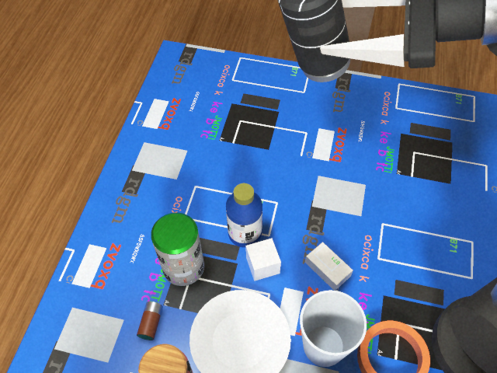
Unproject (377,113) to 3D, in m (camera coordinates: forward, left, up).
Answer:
(1.012, -0.245, 0.139)

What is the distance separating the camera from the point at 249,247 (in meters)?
0.814

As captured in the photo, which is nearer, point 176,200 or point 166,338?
point 166,338

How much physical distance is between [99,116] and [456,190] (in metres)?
1.381

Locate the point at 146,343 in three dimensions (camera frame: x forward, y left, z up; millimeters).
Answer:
(778, 150, -230)

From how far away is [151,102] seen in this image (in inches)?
40.60

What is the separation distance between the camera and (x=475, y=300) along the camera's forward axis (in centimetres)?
64.9

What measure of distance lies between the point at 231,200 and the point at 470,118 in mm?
516

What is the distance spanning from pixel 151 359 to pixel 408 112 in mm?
661

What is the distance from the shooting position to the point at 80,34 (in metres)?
2.164

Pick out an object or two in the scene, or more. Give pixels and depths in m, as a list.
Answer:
- box (328, 266): 0.816 m
- bottle (244, 215): 0.783 m

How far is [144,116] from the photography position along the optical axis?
1.013 m

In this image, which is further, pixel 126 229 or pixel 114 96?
pixel 114 96

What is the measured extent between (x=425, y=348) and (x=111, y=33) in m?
1.841

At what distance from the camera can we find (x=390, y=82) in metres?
1.055

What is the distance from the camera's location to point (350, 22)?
159.4 cm

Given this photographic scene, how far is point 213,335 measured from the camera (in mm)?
780

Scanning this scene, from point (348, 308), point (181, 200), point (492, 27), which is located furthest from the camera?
point (181, 200)
